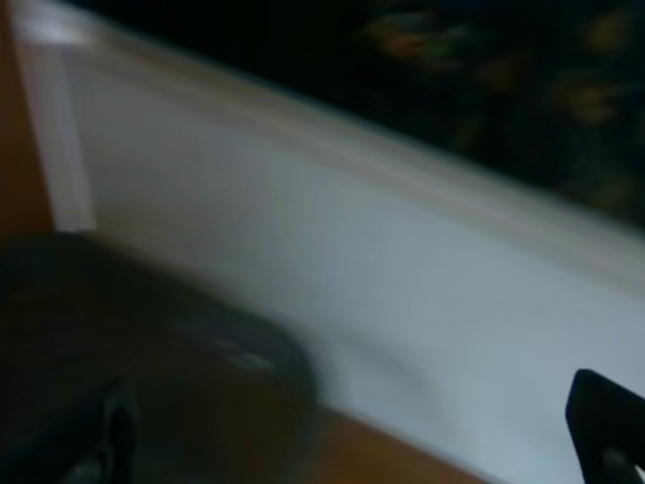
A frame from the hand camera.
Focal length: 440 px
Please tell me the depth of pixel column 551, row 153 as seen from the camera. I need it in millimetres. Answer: 400 mm
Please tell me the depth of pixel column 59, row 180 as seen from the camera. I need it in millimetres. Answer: 578 mm
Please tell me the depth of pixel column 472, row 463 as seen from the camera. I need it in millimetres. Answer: 596 mm
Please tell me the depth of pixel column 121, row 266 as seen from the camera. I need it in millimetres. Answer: 376 mm
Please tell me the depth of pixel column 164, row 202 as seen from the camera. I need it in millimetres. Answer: 553 mm
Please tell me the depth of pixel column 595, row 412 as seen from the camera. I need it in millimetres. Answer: 81 mm
